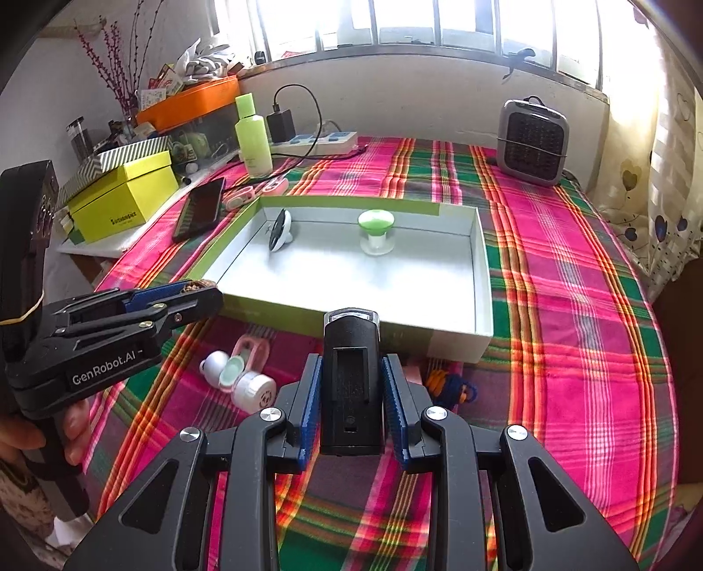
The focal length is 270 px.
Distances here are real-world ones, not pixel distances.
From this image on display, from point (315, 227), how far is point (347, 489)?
247mm

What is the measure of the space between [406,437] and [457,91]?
646 millimetres

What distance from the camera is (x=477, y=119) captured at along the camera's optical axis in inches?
18.28

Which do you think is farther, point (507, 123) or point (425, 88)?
point (425, 88)

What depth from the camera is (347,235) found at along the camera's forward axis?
0.271m

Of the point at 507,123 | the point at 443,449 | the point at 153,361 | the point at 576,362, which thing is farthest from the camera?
the point at 507,123

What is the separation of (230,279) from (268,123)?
0.389 metres

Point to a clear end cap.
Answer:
(351,316)

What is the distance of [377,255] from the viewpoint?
0.246 meters

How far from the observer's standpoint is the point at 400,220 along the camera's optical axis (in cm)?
26.2

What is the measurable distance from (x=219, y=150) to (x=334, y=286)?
582 mm

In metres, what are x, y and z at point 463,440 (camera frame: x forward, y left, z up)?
(0.064, -0.032, -0.041)

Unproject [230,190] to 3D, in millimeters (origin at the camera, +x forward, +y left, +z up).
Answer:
(402, 200, 177)

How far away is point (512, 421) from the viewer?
136 mm

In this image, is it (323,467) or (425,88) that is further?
(425,88)

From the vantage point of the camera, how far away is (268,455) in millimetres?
64

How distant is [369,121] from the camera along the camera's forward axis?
1.799 ft

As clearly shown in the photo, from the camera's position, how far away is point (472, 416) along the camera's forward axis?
0.473 feet
